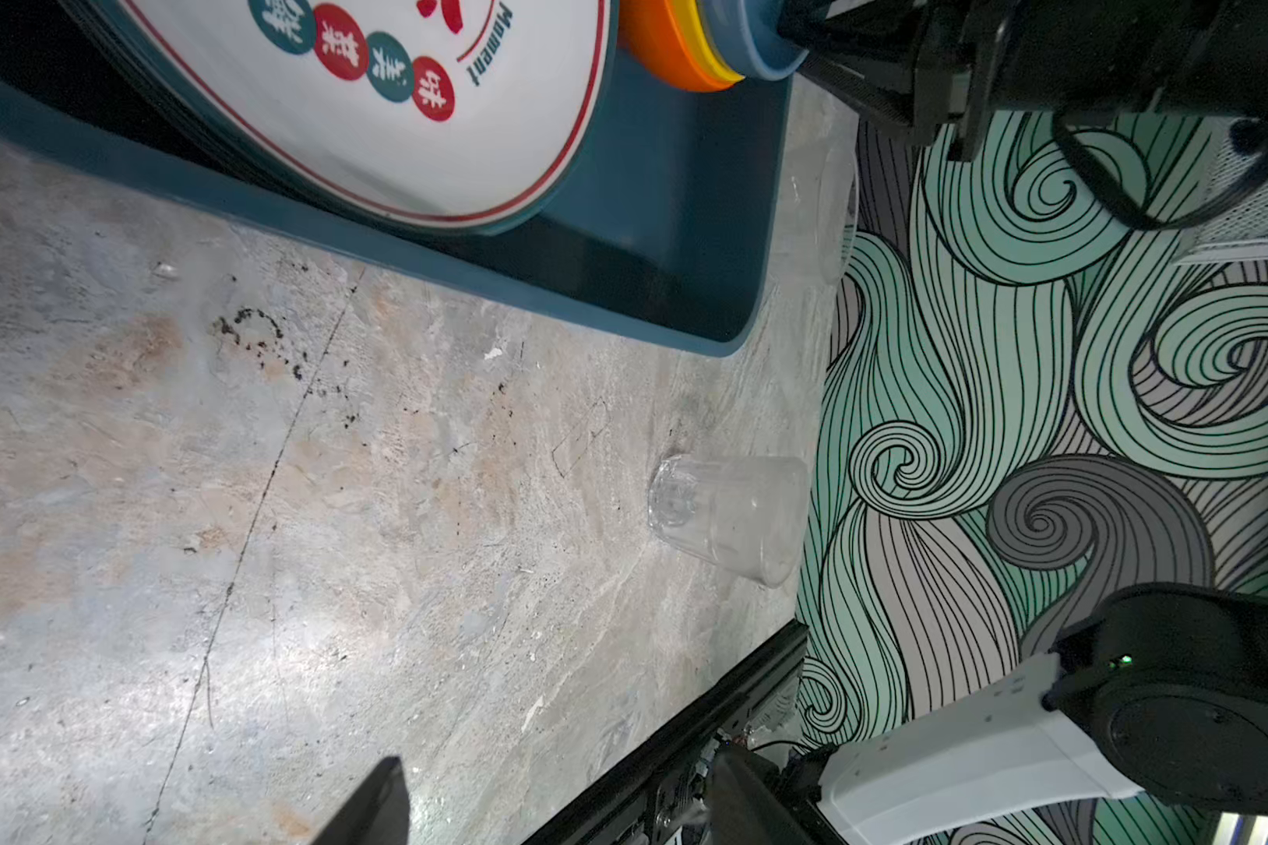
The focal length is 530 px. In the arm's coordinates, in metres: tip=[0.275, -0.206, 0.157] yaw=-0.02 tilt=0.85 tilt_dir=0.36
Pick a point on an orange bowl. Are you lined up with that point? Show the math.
Orange bowl: at (650, 36)
Going straight down, the gripper lands at: (258, 572)
Gap right in the picture ≈ 0.169 m
Gap up in the picture ≈ 0.212 m
Picture right, in the arm's axes = (cos(yaw), sin(yaw)) = (cos(-0.02), sin(-0.02)) = (1.000, -0.020)
Picture up, in the arm's axes = (-sin(yaw), cos(yaw)) = (0.020, 1.000)
Move = gap right × picture right + gap up × picture up = 0.169 × (1.000, -0.020) + 0.212 × (0.020, 1.000) = (0.173, 0.209) m
New position = tip + move = (0.275, -0.206) + (0.173, 0.209) = (0.448, 0.003) m
Length of the move = √(0.173² + 0.209²) = 0.271 m
Lined up (within 0.02 m)? 0.271 ≥ 0.02, so no
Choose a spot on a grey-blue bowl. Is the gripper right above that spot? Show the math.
Grey-blue bowl: at (754, 52)
Going straight down, the gripper lands at: (258, 572)
Gap right in the picture ≈ 0.186 m
Gap up in the picture ≈ 0.198 m
Picture right, in the arm's axes = (cos(yaw), sin(yaw)) = (cos(-0.02), sin(-0.02)) = (1.000, -0.020)
Picture up, in the arm's axes = (-sin(yaw), cos(yaw)) = (0.020, 1.000)
Move = gap right × picture right + gap up × picture up = 0.186 × (1.000, -0.020) + 0.198 × (0.020, 1.000) = (0.190, 0.194) m
New position = tip + move = (0.275, -0.206) + (0.190, 0.194) = (0.465, -0.012) m
Length of the move = √(0.190² + 0.194²) = 0.272 m
Lined up (within 0.02 m)? 0.272 ≥ 0.02, so no
